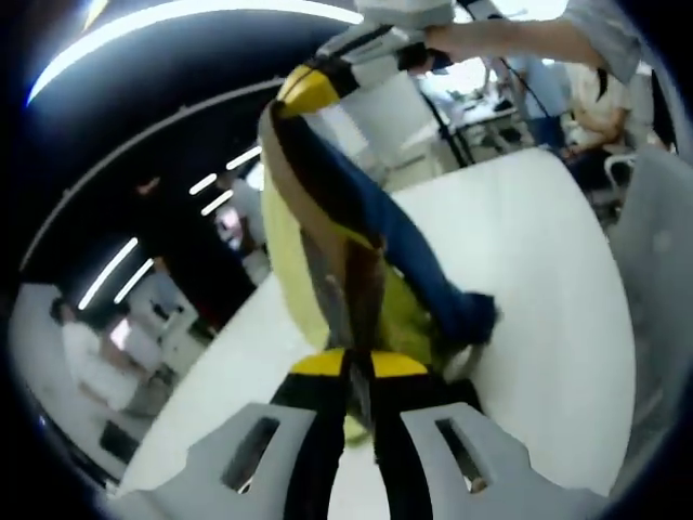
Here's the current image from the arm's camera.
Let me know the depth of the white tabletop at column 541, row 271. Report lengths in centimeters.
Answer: 24.8 cm
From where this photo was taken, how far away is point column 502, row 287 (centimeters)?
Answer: 28.0 cm
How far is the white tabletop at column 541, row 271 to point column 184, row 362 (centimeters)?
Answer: 246.6 cm
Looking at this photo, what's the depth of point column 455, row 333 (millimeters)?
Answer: 234 mm
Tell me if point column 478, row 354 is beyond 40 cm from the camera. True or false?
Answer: false
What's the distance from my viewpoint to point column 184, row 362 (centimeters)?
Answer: 153.7 cm
